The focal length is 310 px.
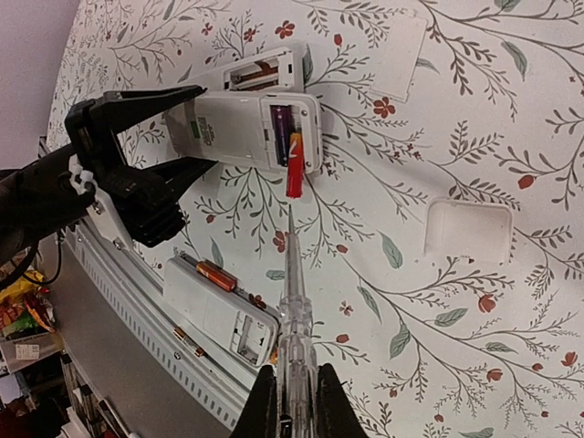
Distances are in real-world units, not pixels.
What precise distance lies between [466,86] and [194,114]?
0.627ft

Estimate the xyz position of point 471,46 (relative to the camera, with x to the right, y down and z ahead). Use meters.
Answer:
(0.112, -0.107, 0.154)

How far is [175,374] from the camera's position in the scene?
33.8 centimetres

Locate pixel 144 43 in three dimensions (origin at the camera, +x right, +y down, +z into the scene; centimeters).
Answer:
(-18.1, -21.1, 30.8)

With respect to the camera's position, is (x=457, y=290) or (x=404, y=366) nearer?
(x=457, y=290)

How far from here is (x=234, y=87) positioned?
22.9cm

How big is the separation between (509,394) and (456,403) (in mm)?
41

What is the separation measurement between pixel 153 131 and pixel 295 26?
7.44 inches

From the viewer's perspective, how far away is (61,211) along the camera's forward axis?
0.579 ft

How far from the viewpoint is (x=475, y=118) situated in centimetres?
16.0

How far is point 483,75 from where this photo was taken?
0.503ft

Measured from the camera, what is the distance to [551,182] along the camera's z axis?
5.53 inches

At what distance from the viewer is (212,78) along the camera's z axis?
23.1 centimetres

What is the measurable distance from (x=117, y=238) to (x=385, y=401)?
222 mm

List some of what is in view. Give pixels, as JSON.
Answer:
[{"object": "clear stick", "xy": [294, 301]}]

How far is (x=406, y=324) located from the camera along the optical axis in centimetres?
19.7

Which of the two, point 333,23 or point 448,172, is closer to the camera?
point 448,172

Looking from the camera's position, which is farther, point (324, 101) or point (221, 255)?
point (221, 255)
